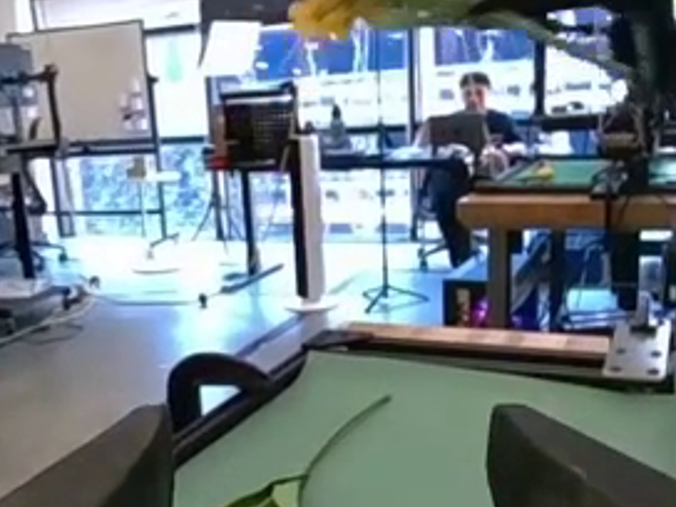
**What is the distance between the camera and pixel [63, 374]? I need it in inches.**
about 129.7 inches

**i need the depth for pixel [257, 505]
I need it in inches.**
about 20.8 inches

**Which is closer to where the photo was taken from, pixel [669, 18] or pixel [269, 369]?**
pixel [669, 18]

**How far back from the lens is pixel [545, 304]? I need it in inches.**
about 112.6 inches

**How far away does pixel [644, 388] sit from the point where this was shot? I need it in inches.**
about 28.0 inches

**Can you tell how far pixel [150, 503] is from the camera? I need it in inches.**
about 3.4 inches

